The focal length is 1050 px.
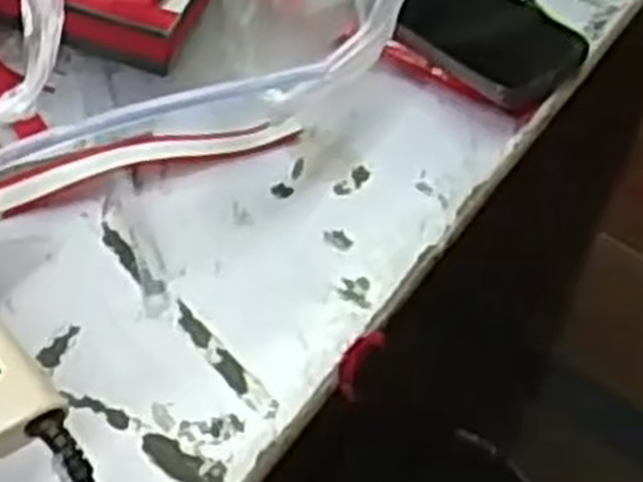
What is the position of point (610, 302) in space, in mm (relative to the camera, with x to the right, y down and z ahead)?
(219, 46, 940)

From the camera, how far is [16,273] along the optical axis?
1.424 feet

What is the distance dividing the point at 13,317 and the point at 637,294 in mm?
614

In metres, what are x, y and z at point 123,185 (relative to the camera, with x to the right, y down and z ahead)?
(-0.088, -0.024, 0.465)

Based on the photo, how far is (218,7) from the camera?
494 mm

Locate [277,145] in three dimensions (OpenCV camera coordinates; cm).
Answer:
(-2.1, -4.5, 50.1)

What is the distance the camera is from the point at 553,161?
801 mm

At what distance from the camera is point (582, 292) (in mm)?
952

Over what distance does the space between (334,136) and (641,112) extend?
1.170ft

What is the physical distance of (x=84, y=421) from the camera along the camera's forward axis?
406 millimetres

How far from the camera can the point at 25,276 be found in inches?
17.10

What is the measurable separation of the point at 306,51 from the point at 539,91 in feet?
0.376

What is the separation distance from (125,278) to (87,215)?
0.118 feet

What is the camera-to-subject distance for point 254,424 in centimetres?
42.1

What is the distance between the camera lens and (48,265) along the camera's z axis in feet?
1.444

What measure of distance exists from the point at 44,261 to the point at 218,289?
0.246ft

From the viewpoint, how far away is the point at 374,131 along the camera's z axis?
0.518 m
